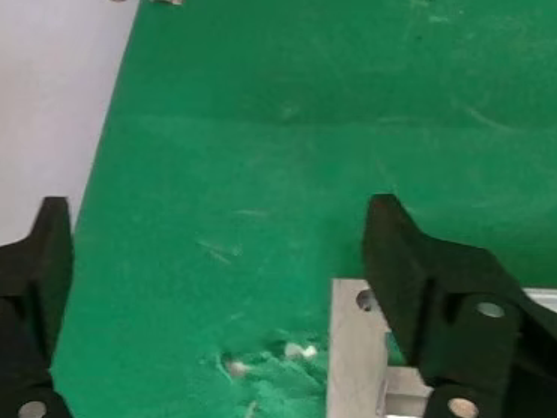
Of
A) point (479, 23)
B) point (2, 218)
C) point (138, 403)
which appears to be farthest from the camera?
point (2, 218)

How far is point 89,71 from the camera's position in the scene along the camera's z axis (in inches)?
19.38

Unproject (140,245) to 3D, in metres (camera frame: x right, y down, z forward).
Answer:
(-0.061, 0.016, 0.284)

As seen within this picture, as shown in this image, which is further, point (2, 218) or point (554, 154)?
point (2, 218)

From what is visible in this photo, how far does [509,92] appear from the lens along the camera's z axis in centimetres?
29.5

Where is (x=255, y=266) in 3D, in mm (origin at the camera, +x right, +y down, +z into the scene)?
(-10, 24, 273)

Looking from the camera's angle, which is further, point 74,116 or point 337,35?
point 74,116

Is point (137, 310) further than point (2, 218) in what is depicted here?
No

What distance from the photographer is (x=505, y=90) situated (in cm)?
29.5

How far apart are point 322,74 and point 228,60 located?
0.047 metres

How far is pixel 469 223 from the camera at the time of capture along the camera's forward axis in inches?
10.60

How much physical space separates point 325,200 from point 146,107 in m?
0.102

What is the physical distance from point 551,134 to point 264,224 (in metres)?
0.121

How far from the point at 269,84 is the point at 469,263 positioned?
0.630 feet

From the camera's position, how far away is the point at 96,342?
267 mm

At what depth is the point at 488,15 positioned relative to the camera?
31.4 cm

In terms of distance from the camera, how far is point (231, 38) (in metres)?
0.328

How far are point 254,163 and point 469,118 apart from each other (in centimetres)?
9.2

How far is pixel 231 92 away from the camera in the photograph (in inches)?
12.34

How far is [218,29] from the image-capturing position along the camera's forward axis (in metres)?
0.332

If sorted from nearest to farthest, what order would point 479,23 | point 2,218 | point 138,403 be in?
point 138,403 → point 479,23 → point 2,218

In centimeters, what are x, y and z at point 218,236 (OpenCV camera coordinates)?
(-2.7, 1.2, 28.1)
